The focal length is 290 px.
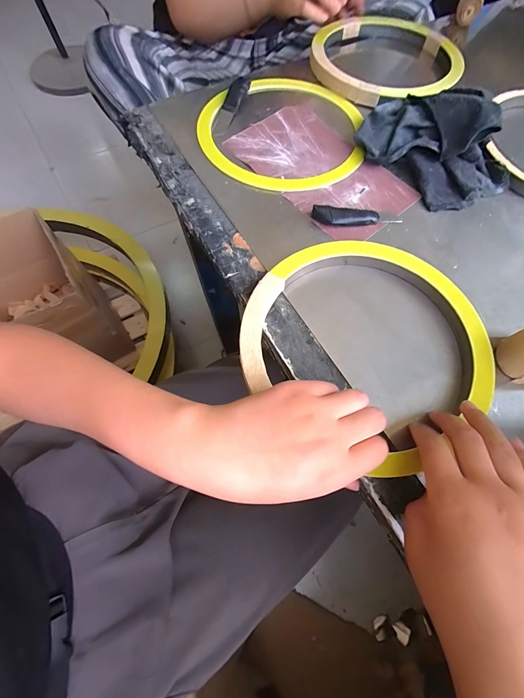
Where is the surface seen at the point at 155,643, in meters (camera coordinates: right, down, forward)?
(-0.111, 0.311, 0.292)

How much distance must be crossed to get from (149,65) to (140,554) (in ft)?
2.399

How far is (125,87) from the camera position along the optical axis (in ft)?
1.636

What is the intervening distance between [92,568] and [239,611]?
18.9 cm

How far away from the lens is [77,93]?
148.4cm

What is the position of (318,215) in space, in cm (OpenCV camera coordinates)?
(6.5, -14.9, 32.9)

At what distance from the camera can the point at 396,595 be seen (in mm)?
764

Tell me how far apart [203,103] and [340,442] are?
477 millimetres

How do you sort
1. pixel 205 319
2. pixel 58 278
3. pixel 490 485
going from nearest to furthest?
pixel 490 485 → pixel 58 278 → pixel 205 319

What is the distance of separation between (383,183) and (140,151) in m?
0.310

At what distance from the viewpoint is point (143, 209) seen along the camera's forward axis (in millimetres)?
1238

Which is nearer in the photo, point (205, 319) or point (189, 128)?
point (189, 128)

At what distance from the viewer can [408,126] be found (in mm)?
351

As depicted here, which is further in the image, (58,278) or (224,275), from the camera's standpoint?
(58,278)

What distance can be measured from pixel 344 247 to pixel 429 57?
0.474 m

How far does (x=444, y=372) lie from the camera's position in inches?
10.30

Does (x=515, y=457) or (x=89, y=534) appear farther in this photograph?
(x=89, y=534)

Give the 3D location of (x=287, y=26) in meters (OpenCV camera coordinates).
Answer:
(0.063, -0.764, 0.721)

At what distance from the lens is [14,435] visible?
370mm

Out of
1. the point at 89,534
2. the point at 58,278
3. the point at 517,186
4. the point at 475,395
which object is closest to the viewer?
the point at 475,395

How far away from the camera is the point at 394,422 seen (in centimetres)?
24.6

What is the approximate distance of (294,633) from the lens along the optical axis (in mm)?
747

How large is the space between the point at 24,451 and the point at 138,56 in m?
0.621
